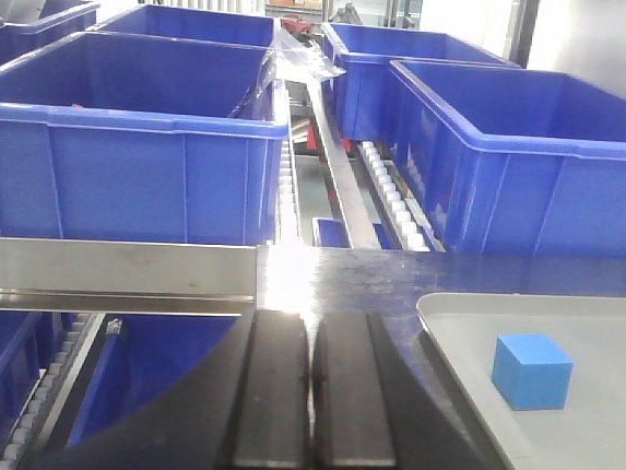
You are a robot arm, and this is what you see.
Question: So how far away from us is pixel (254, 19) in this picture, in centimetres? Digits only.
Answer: 125.6

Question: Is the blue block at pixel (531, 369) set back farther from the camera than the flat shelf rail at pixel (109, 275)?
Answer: No

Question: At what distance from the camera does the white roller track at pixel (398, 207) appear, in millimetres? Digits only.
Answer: 800

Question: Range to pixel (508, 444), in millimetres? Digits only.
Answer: 343

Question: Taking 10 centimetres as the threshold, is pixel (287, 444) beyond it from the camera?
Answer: No

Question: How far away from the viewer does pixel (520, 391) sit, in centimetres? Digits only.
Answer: 36.0

